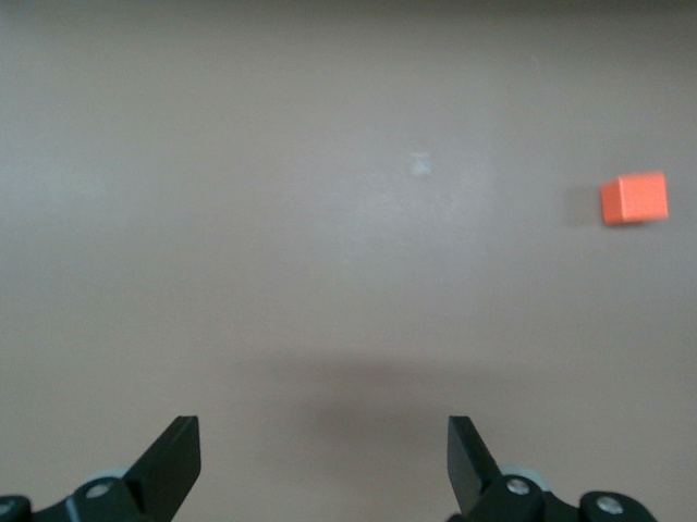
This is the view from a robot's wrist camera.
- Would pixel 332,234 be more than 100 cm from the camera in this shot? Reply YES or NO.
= NO
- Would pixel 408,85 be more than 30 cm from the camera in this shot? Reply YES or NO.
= YES
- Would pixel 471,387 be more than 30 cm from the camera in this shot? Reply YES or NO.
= YES
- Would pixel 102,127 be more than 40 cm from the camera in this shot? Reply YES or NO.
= YES
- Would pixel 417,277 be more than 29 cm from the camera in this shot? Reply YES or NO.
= YES
